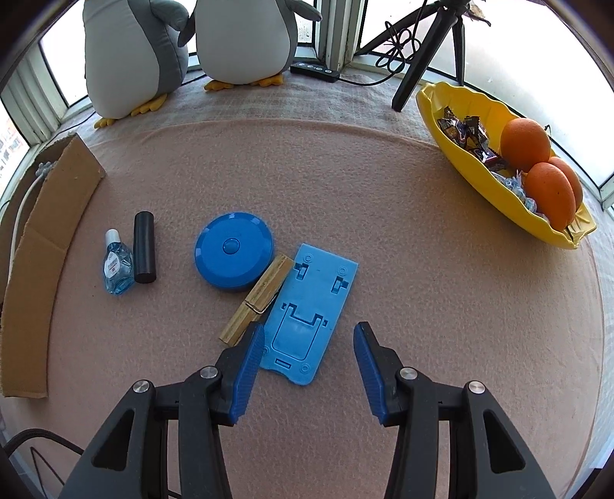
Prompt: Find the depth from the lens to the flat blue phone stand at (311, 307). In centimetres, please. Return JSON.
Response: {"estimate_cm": 13.0}

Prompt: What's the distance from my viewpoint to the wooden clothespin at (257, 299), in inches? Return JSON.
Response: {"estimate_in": 4.9}

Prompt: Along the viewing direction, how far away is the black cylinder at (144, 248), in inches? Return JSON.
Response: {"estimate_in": 5.2}

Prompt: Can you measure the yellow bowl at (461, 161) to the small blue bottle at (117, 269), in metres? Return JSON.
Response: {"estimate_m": 0.256}

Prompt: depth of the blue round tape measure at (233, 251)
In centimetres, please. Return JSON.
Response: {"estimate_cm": 13.3}

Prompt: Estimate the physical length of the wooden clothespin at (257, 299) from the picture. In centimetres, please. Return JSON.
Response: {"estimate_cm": 6.0}

